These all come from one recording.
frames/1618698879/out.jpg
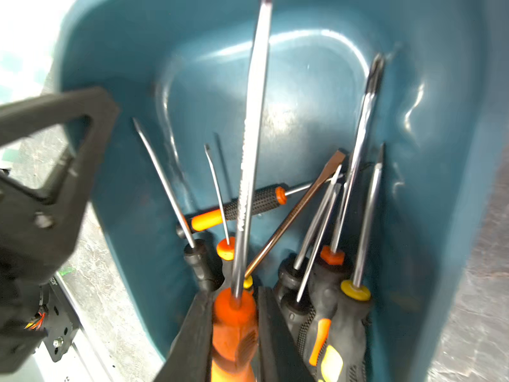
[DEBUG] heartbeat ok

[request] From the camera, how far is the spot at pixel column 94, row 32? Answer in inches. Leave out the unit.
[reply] 3.5
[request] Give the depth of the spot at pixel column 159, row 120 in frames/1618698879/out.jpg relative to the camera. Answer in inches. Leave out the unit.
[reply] 5.7
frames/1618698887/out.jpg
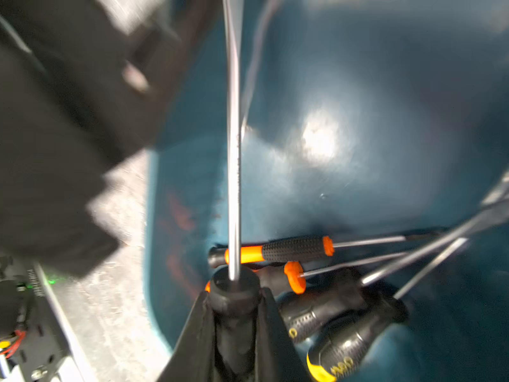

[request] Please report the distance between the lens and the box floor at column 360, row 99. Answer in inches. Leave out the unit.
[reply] 4.4
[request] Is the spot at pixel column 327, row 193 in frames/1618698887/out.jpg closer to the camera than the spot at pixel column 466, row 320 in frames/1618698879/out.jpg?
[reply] yep
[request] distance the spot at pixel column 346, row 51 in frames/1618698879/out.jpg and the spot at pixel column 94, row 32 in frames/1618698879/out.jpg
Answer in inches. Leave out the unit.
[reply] 4.9
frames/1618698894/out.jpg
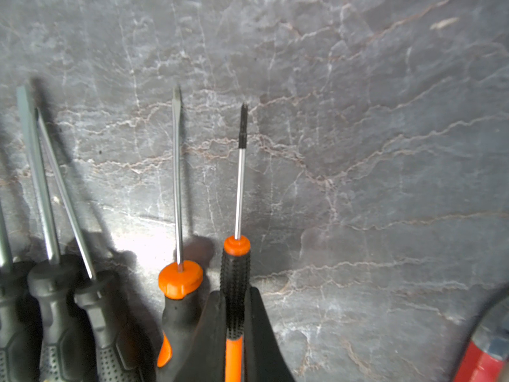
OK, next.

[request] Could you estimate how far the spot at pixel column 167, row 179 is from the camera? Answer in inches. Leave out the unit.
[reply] 3.7
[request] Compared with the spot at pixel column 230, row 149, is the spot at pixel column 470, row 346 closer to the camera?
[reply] nope
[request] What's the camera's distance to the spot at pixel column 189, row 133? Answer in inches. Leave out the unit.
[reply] 3.5
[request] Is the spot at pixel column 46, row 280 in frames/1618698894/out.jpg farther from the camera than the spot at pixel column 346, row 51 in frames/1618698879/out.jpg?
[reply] nope
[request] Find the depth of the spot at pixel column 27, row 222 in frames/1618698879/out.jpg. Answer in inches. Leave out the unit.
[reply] 3.1
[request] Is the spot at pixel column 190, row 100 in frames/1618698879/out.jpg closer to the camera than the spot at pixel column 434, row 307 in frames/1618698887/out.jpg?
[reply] nope
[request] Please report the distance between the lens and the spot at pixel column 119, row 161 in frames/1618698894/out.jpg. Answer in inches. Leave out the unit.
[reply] 3.6
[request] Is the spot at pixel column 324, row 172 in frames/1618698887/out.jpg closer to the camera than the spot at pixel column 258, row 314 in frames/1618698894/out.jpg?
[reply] nope
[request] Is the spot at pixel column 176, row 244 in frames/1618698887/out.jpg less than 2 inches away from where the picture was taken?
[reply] nope
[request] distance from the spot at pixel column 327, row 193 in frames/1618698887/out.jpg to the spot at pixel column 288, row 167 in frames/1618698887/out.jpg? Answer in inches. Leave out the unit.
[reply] 1.1
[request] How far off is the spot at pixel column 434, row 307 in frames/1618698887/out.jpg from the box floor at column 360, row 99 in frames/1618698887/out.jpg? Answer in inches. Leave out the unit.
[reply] 4.2
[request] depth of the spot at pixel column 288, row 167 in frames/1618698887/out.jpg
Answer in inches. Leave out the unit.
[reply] 5.2
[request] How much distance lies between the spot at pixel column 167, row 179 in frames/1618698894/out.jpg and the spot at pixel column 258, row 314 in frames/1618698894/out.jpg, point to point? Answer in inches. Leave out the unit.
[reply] 2.5
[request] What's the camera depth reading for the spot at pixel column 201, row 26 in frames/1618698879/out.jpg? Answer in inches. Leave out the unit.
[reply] 4.4
